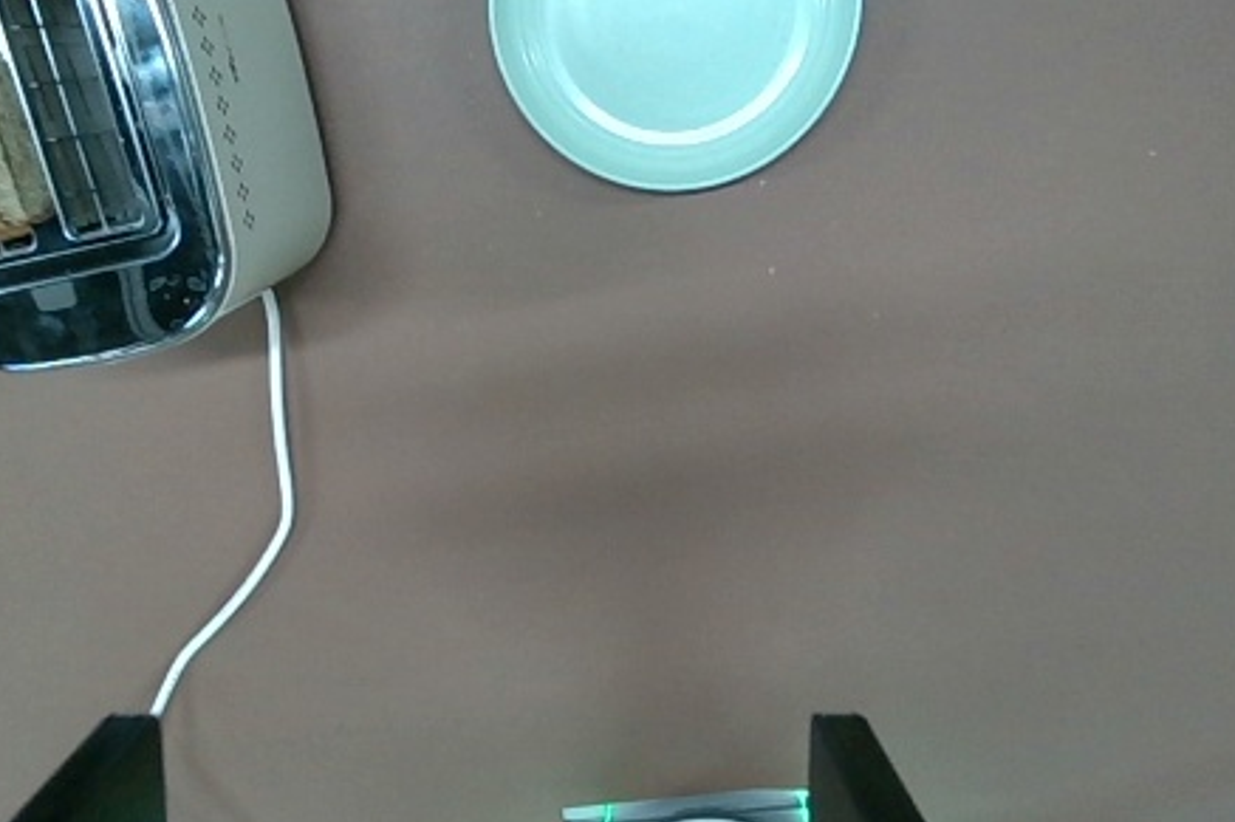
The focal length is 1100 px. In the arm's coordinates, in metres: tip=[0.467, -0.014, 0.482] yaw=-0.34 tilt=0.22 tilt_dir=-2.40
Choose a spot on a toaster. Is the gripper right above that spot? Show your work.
Toaster: at (46, 57)
Going straight down, the gripper lands at: (627, 196)
Offset right in the image ≈ -0.242 m
Offset up in the image ≈ 0.091 m
Image right, in the arm's axes = (cos(yaw), sin(yaw)) = (cos(-0.34), sin(-0.34)) = (0.943, -0.333)
Image up, in the arm's axes = (-sin(yaw), cos(yaw)) = (0.333, 0.943)
Move = offset right × image right + offset up × image up = -0.242 × (0.943, -0.333) + 0.091 × (0.333, 0.943) = (-0.198, 0.166) m
Goal = tip + move = (0.467, -0.014) + (-0.198, 0.166) = (0.269, 0.152) m
Length of the move = √((-0.198)² + 0.166²) = 0.258 m
Lined up (within 0.02 m)? 0.258 ≥ 0.02, so no
